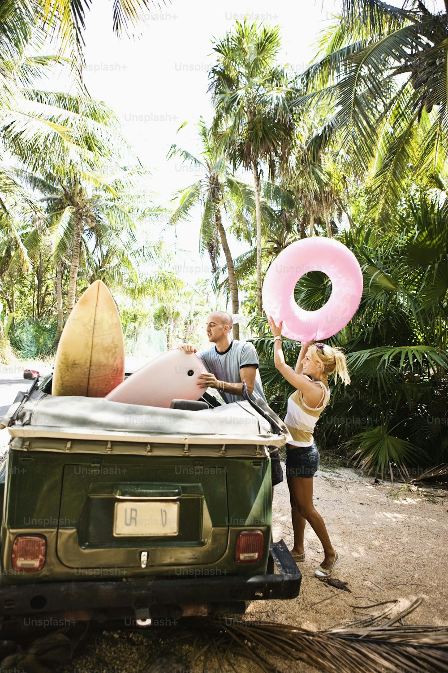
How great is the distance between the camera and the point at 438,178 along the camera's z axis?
35.0 feet

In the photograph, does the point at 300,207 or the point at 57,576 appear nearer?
the point at 57,576

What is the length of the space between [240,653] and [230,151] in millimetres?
15671

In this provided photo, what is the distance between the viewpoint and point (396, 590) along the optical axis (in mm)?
3367

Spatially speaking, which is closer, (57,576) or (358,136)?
(57,576)

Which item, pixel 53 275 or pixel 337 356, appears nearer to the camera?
pixel 337 356

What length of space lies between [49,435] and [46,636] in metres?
1.17

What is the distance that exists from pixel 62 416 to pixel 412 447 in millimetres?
5704

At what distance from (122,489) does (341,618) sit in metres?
1.85

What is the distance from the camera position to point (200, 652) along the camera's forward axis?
2441mm

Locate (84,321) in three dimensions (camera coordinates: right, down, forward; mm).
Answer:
(-972, -108, 3113)

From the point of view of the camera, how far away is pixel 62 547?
205cm

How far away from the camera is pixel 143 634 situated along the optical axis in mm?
2623

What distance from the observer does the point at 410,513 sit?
202 inches

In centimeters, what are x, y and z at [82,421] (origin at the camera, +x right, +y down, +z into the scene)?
(-70, 42, 221)

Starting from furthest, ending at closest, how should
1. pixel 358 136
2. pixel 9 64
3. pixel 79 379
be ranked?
pixel 9 64, pixel 358 136, pixel 79 379

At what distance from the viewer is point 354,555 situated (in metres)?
3.97

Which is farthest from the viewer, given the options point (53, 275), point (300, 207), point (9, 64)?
point (53, 275)

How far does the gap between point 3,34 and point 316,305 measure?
30.1ft

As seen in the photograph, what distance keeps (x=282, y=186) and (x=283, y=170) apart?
5863 mm

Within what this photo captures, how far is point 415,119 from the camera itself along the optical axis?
1093 cm

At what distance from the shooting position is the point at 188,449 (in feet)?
7.39

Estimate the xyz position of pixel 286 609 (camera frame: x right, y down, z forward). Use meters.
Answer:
(0.42, 1.83, 2.99)
